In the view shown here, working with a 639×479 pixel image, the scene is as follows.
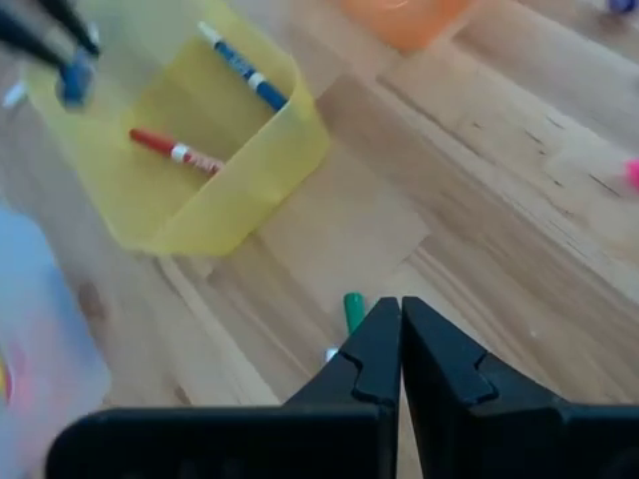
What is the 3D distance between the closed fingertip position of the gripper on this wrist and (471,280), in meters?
0.125

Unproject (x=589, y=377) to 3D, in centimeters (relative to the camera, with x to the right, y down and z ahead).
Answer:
(12.4, 6.3, 18.6)

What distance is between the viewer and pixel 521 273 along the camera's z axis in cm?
21.0

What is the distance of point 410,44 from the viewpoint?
0.265 metres

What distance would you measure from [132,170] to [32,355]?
0.436 ft

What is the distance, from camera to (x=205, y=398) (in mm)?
260

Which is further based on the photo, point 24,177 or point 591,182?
point 24,177

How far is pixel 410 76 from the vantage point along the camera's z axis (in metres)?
0.264

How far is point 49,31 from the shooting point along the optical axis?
0.232 meters

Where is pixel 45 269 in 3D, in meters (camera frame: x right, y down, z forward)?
(-0.189, 0.021, 0.317)

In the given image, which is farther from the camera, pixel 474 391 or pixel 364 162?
pixel 364 162

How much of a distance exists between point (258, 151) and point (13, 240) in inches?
8.08

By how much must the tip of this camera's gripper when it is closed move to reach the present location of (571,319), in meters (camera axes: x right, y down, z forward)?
(0.099, 0.019, 0.087)

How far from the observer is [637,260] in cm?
19.0

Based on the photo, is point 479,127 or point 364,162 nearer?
point 479,127

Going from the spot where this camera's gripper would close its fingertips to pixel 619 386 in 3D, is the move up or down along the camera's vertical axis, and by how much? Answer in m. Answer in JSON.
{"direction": "down", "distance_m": 0.047}

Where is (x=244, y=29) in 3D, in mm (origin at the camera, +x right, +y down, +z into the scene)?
(-51, -144, 302)

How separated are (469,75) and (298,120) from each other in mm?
108

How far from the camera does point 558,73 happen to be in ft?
0.747

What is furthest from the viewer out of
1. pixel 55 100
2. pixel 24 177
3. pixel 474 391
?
pixel 24 177

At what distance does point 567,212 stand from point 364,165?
4.55 inches

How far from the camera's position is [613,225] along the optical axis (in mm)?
198

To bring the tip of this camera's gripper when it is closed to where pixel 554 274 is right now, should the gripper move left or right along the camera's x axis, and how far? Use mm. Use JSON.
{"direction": "right", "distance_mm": 95}

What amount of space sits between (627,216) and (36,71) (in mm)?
369

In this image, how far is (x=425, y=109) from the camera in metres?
0.254

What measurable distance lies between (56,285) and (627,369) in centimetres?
34.7

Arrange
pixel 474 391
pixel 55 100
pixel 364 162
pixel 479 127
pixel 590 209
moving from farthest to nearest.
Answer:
pixel 55 100 → pixel 364 162 → pixel 479 127 → pixel 590 209 → pixel 474 391
